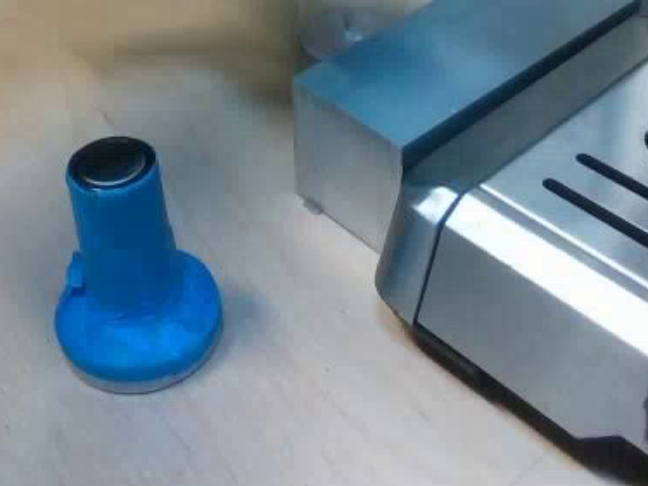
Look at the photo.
The blue tamper lies at roughly 11.8 inches from the camera.
The blue tamper has a width of 1.6 inches.
The z-distance from the camera to the espresso machine is 12.8 inches.
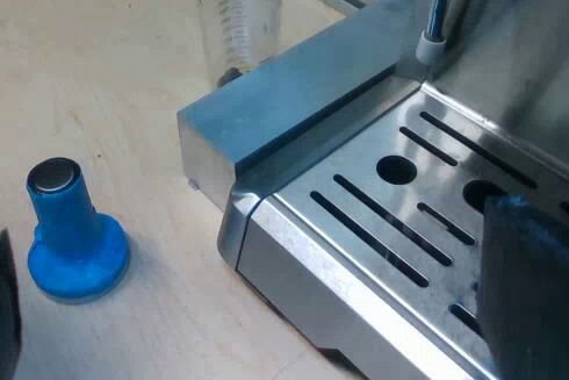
The blue tamper lies at roughly 13.3 inches from the camera.
